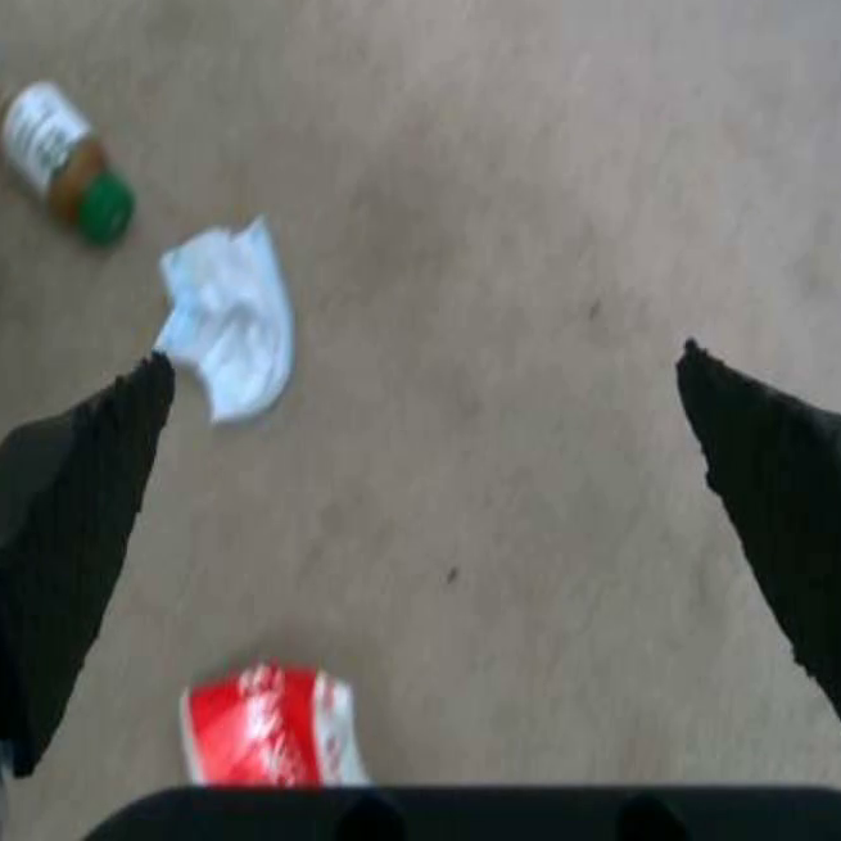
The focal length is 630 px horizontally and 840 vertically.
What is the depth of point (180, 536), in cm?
43.3
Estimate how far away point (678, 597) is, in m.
0.516
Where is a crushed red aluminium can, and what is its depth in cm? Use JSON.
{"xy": [268, 727], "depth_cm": 38.9}
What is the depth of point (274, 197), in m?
0.526
